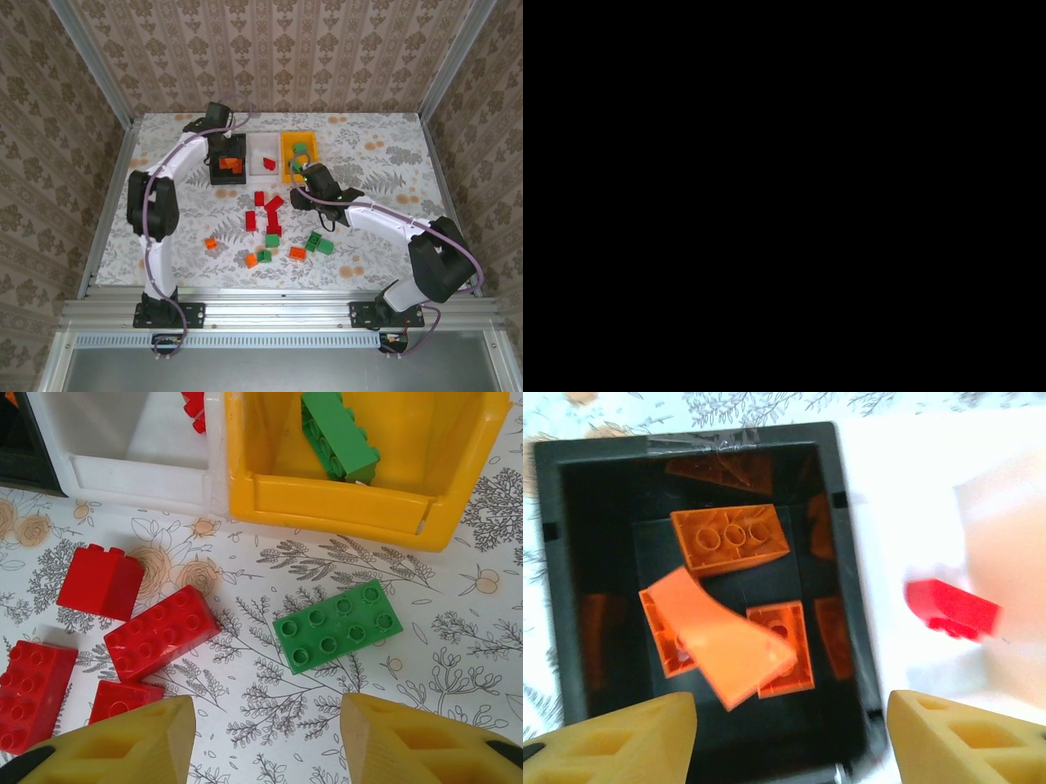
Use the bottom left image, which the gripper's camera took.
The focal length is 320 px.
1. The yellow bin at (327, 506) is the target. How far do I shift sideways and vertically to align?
I'd say 3.3 cm right and 3.9 cm up.
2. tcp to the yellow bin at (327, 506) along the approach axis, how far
Roughly 10.3 cm.
